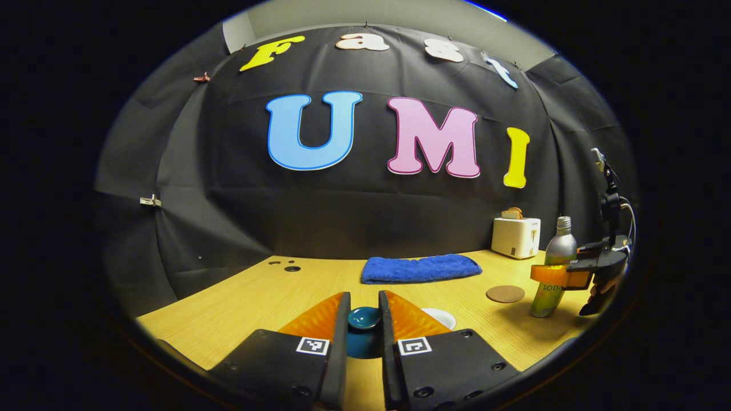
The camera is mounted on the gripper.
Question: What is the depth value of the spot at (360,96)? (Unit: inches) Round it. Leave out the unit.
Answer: 20

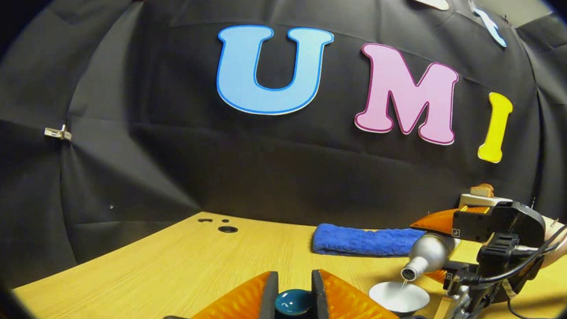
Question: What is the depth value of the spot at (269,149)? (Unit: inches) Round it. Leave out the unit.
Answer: 23

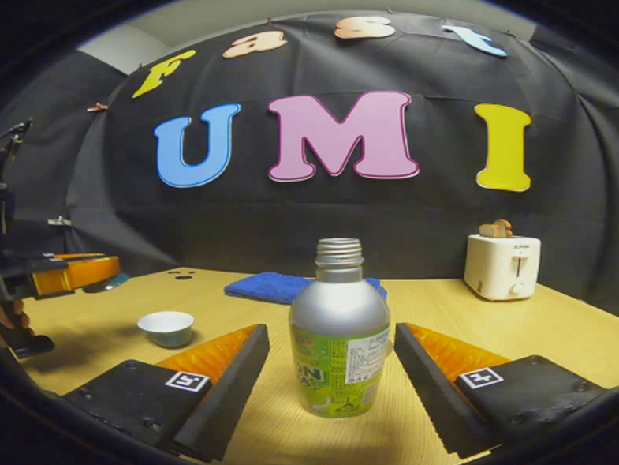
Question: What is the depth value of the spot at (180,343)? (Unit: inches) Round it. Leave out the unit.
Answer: 11

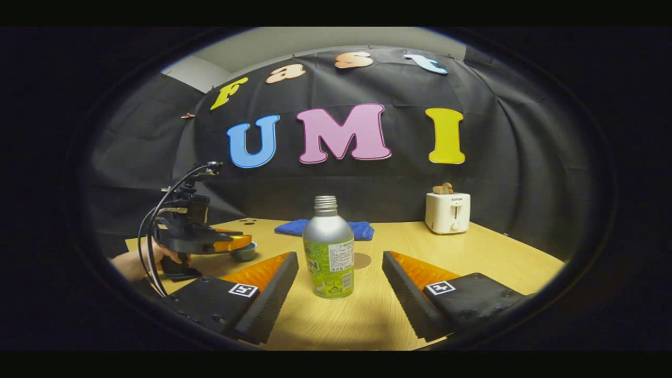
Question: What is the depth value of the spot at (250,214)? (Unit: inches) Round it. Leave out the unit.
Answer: 32

